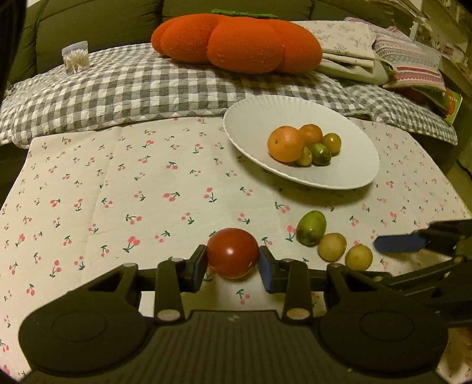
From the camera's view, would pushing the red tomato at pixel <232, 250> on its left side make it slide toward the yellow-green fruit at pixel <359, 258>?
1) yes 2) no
1
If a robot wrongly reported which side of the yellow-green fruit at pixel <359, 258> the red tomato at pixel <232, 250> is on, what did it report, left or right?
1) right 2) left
1
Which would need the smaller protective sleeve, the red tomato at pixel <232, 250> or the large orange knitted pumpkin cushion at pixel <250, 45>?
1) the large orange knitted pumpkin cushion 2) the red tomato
2
